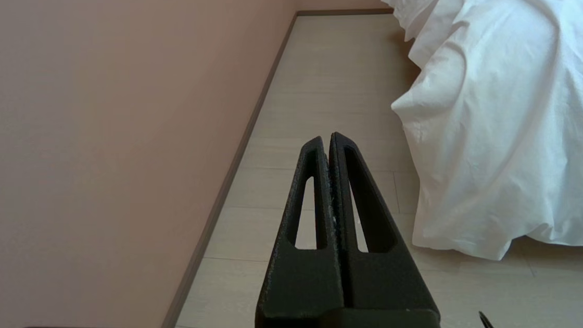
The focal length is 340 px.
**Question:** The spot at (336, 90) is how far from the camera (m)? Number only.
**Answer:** 1.685

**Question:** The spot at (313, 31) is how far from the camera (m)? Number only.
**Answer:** 2.450

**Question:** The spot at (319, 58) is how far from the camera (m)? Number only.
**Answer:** 2.029

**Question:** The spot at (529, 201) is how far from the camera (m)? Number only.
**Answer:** 0.630

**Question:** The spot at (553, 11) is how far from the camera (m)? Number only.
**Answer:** 0.596

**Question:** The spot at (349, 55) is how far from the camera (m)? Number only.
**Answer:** 2.035

